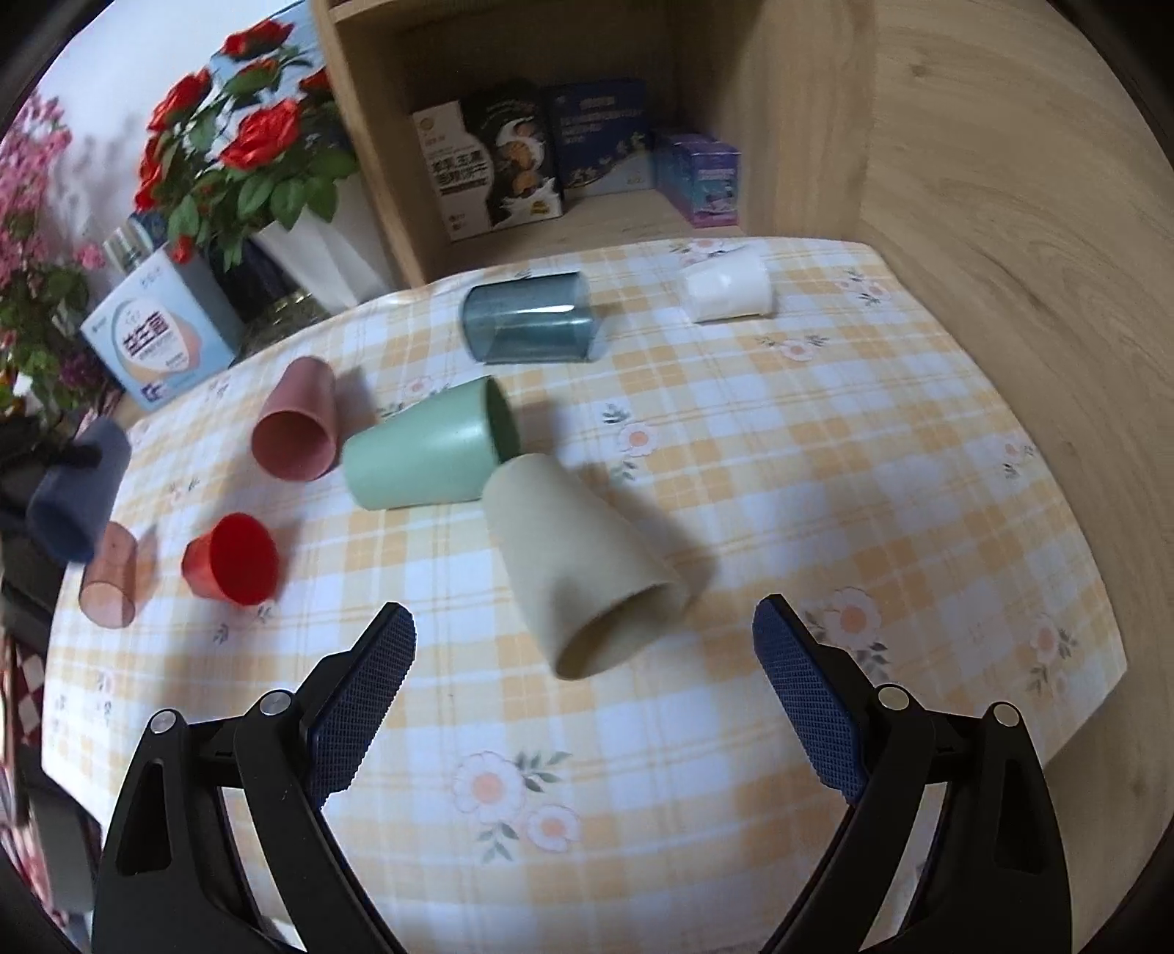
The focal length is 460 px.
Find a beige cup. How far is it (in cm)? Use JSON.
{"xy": [593, 594], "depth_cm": 17.4}
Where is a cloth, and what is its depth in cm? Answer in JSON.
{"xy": [829, 455], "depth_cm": 27.6}
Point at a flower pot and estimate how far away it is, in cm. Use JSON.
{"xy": [336, 260], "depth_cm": 40.4}
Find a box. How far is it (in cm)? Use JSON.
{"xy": [486, 147], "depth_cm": 48.8}
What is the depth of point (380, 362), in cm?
40.3
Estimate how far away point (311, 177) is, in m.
0.280
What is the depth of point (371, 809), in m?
0.185
